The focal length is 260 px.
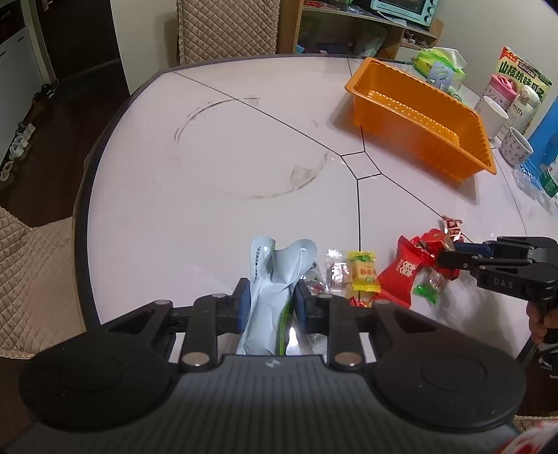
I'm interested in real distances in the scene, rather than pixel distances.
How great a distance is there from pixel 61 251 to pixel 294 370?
78.6 centimetres

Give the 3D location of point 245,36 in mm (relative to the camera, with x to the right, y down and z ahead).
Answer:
(-122, -805, 929)

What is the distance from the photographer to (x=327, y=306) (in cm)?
10.1

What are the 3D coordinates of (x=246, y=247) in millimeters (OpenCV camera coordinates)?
(-27, 27, 267)

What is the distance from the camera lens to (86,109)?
157.1 cm

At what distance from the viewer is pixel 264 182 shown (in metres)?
0.316

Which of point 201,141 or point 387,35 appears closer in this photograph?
point 201,141

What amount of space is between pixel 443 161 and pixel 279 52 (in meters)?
0.988

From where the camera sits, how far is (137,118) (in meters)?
0.369

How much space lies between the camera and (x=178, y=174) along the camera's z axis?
31.1 centimetres

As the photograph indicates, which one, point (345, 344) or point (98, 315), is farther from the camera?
point (98, 315)

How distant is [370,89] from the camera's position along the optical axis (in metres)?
0.471

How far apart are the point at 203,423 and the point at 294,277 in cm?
10.5

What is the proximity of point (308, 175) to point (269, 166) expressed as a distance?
2.01 inches

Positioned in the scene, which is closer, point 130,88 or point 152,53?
point 152,53

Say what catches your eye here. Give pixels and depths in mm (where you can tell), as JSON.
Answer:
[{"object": "box", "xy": [523, 75]}, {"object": "orange bin", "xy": [418, 115], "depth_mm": 455}, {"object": "pale crumpled pouch", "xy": [270, 279], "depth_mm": 144}, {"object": "table", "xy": [209, 156], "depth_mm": 331}, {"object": "yellow candy", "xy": [363, 270], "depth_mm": 247}, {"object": "red pack", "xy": [401, 276], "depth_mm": 234}]

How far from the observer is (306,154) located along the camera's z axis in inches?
13.70

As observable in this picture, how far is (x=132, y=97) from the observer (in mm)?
403
